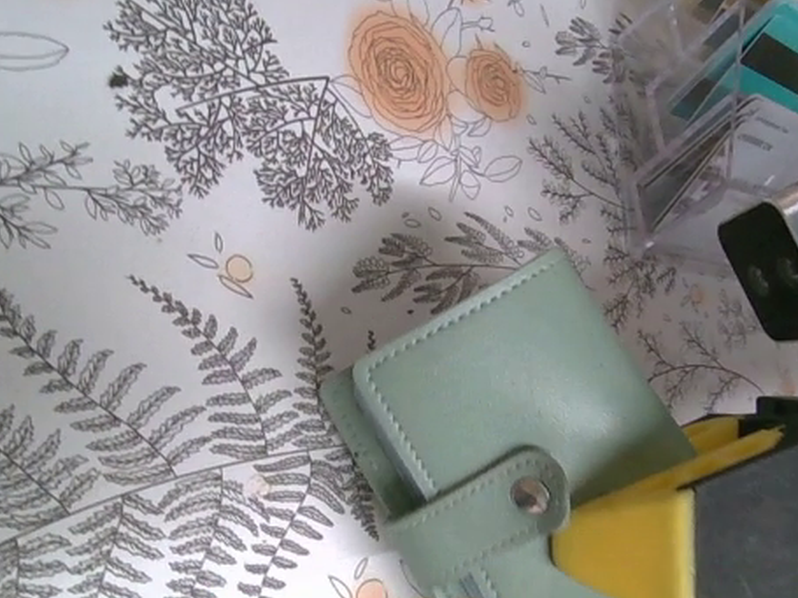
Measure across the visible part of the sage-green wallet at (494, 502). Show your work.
Real size ≈ 8.0 cm
Endpoints: (404, 559), (658, 399)
Size in pixels = √((658 - 404)² + (559 - 399)²) = 300 px
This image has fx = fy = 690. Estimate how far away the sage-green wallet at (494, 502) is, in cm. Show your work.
Depth = focal length × real size / size in pixels = 690 × 8.0 / 300 = 18.4 cm
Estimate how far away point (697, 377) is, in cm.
31.1
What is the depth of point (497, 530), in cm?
17.2
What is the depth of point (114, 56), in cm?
16.7
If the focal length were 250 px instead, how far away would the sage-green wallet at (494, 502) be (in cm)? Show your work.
Depth = focal length × real size / size in pixels = 250 × 8.0 / 300 = 6.7 cm
